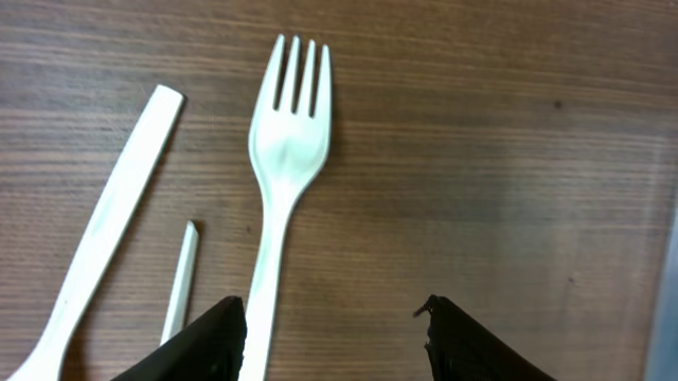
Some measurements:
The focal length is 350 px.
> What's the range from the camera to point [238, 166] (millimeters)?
Around 133 mm
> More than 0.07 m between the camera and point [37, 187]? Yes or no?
Yes
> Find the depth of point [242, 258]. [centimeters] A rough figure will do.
Around 14 cm
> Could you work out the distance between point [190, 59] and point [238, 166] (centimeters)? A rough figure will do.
Around 4 cm
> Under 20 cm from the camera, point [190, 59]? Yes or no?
Yes
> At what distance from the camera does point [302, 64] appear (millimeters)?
Around 133 mm
